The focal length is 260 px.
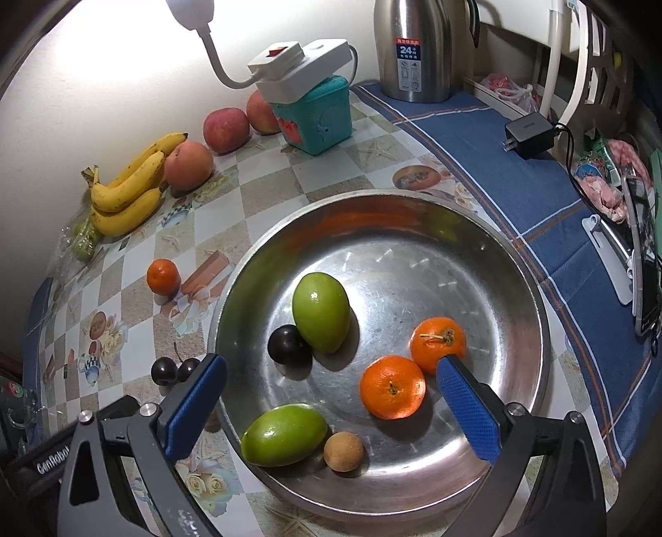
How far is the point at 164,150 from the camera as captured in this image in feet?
0.932

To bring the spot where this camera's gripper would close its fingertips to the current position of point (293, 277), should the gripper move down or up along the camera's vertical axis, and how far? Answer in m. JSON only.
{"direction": "up", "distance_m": 0.042}

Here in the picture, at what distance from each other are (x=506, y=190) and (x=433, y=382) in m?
0.216

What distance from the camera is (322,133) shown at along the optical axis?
0.257m

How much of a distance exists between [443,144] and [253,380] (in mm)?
325

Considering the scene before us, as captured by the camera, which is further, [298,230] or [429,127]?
[429,127]

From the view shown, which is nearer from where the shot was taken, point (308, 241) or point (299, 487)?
point (299, 487)

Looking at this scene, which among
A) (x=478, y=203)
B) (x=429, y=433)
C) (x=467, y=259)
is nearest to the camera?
(x=429, y=433)

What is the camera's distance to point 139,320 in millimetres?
226

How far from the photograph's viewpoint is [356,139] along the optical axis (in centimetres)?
28.5

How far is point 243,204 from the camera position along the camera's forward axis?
26.2 centimetres

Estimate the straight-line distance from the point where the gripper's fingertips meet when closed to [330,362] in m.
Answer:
0.051

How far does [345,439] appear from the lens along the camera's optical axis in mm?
134

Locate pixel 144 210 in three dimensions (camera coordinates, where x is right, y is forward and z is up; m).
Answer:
(-0.273, 0.289, 0.108)

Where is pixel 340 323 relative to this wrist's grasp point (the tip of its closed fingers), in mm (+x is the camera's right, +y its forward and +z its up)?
(6, 30, 11)

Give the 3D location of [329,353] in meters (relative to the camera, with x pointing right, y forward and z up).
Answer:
(0.000, 0.178, -0.050)

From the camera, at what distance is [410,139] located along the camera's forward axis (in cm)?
26.7

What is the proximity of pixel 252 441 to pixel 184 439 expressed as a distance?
0.067 metres

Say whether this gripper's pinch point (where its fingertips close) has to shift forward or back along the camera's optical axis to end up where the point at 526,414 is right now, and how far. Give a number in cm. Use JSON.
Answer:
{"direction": "back", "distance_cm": 7.2}

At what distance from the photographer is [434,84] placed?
0.287 m

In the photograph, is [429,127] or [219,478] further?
[429,127]

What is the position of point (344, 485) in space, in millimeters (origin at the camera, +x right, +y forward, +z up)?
(9, 124, -129)

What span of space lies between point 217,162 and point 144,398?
333 mm

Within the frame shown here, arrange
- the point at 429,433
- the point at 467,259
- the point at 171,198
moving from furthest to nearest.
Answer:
the point at 171,198 → the point at 467,259 → the point at 429,433

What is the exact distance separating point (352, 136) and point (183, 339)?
0.307 m

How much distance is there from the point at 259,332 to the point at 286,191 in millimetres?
154

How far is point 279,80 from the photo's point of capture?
0.178 meters
